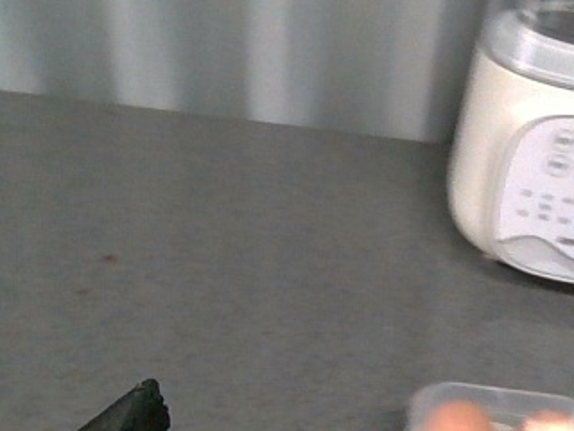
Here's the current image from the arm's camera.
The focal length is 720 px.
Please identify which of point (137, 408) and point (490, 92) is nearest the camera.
Point (137, 408) sits closer.
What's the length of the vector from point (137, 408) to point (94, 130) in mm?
Around 699 millimeters.
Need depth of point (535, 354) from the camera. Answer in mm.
478 millimeters, roughly.
